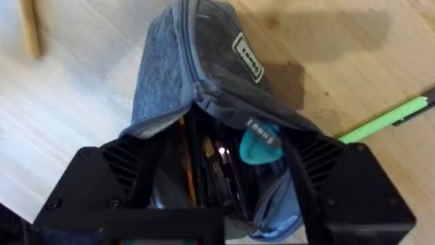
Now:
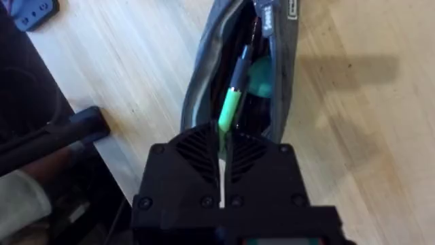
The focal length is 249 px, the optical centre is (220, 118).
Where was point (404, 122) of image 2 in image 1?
[407, 132]
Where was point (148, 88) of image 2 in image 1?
hidden
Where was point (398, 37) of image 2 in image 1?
[366, 47]
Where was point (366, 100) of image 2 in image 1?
[358, 123]
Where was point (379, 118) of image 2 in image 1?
[379, 137]
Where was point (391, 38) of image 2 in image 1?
[359, 51]
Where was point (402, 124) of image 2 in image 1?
[405, 135]
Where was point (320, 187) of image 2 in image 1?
hidden
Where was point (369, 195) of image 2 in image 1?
hidden
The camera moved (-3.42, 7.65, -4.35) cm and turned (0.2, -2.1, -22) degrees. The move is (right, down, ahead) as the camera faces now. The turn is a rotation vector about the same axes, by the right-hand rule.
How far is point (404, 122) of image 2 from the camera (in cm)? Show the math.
In image 1: (407, 132)
Lens distortion: small
Without the rotation = (407, 132) rotated by (-0.2, 2.1, 22) degrees = (402, 206)
Parallax in y = 206 - 122 = 84 px
Pixels from centre = 206 - 118 = 88 px
Depth = (focal length · move down - pixels from centre · move ahead) / parallax = (249 · 7.65 - 88 · (-4.35)) / 84 = (1904.85 - (-382.8)) / 84 = 2287.65 / 84 = 27.2 cm
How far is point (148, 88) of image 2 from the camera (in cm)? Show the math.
In image 1: hidden, so can't triangulate
Depth ≈ 33.0 cm
